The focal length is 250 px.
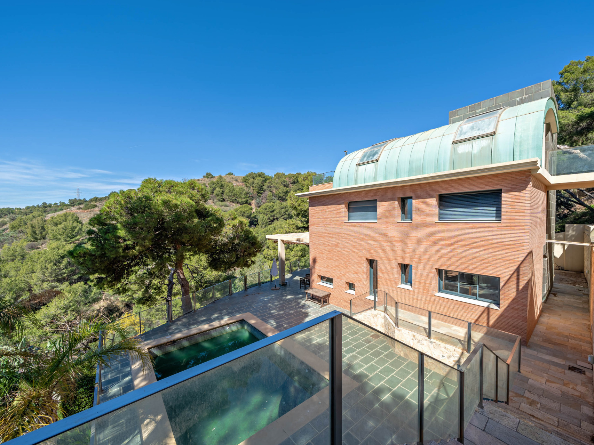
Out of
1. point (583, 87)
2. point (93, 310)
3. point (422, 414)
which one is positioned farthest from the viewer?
point (93, 310)

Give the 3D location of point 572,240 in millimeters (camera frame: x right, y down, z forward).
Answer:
(14933, 1004, 14079)

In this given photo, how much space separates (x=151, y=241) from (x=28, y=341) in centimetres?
448

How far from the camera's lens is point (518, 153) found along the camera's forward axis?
767 centimetres

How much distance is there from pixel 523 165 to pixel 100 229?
46.8 ft

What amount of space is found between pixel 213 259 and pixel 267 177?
51.6 meters

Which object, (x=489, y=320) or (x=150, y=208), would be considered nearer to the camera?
(x=489, y=320)

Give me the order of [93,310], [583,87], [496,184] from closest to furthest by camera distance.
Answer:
1. [496,184]
2. [583,87]
3. [93,310]

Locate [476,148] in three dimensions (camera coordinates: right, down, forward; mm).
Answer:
(5811, -2389, 8337)

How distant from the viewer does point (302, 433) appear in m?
1.77

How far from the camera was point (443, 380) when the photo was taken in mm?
3054

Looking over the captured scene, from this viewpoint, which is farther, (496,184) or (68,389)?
(496,184)

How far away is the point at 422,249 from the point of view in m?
9.14

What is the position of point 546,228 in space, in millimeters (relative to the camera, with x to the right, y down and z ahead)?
(9676, 246, 10080)

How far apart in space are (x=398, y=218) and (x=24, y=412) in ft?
34.3

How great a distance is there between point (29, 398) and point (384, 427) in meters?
5.04

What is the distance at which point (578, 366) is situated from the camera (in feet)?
20.4

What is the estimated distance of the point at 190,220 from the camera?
1093cm

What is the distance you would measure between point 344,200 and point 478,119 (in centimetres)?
556

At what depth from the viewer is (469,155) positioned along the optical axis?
843cm

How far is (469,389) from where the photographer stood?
142 inches

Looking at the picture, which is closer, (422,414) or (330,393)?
(330,393)

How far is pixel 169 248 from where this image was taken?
11512 millimetres
